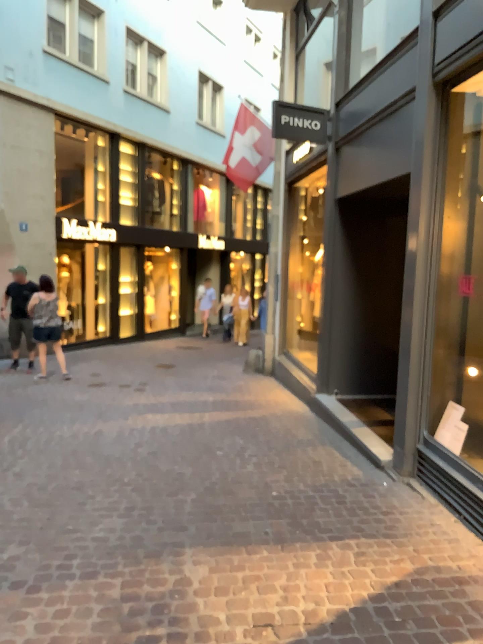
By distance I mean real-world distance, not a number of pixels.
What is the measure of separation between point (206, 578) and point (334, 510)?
3.61ft

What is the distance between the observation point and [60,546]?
2842mm

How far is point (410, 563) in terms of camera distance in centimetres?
267

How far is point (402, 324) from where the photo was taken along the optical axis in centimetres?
406

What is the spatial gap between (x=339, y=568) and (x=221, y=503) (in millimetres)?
1041

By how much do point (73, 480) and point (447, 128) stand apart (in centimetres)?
360

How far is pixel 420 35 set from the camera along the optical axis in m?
3.80

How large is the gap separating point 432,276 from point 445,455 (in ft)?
4.03

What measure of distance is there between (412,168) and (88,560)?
3.28 meters

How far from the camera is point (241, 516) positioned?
326 centimetres

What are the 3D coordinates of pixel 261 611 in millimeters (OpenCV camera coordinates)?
(88, 1235, 2262)

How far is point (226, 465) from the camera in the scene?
166 inches

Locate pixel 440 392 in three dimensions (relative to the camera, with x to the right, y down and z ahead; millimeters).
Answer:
(1464, 568, 3979)

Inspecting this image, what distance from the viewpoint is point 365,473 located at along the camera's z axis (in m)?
4.06

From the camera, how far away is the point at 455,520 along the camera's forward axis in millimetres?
3217

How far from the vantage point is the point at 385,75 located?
4695mm

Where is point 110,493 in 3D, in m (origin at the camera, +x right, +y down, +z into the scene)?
(-0.86, 1.18, 3.61)
